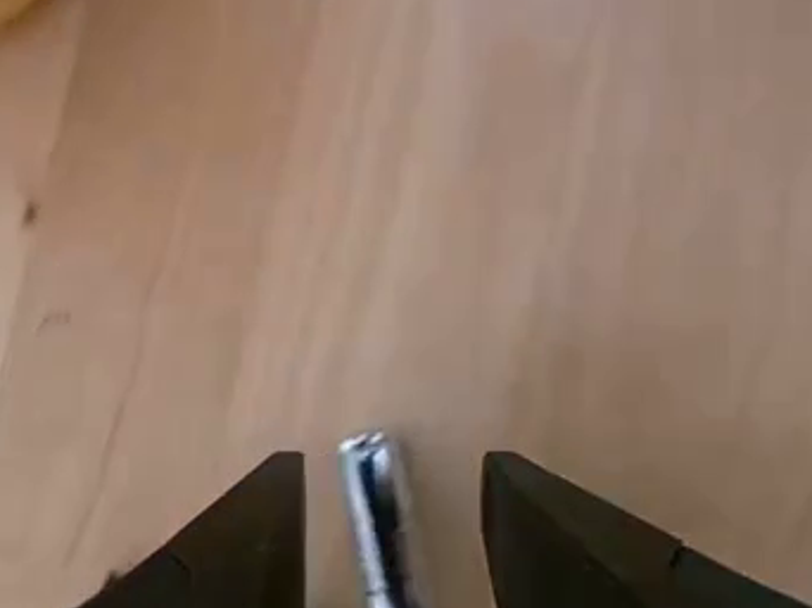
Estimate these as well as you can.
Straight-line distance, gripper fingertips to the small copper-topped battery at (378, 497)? 1.6 centimeters
